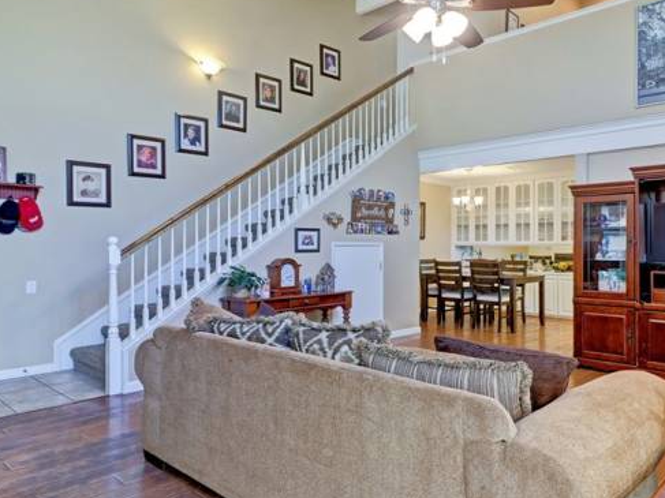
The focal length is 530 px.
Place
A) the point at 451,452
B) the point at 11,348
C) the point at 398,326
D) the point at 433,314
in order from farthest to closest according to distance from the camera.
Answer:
the point at 433,314 → the point at 398,326 → the point at 11,348 → the point at 451,452

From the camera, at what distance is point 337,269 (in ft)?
21.2

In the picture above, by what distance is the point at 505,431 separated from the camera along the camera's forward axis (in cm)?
141

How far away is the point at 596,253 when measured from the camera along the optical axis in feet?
16.0

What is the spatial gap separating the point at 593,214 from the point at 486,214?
4.74m

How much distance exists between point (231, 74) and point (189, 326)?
4509 millimetres

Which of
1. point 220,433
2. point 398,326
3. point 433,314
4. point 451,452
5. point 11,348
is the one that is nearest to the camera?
point 451,452

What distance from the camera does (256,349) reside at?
2.31m

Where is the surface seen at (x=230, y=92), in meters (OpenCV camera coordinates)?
(-1.17, -1.86, 6.58)

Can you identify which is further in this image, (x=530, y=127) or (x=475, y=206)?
(x=475, y=206)

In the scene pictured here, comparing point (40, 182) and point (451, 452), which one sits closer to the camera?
point (451, 452)

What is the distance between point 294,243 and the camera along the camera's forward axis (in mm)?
6045

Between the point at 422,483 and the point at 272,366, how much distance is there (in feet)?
2.69

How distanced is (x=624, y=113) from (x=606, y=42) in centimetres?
78

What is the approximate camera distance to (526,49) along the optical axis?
19.2 ft

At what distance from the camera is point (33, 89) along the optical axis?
5.34 m

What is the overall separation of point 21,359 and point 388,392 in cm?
466

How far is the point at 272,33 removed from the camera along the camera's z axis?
6936mm

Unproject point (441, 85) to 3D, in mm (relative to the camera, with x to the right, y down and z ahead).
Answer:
(1436, -2125, 6804)

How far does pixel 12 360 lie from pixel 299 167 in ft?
11.8

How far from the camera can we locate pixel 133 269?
206 inches

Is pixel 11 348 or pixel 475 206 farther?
pixel 475 206

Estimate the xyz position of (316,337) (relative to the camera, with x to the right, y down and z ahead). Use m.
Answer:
(-0.06, 0.37, 2.24)
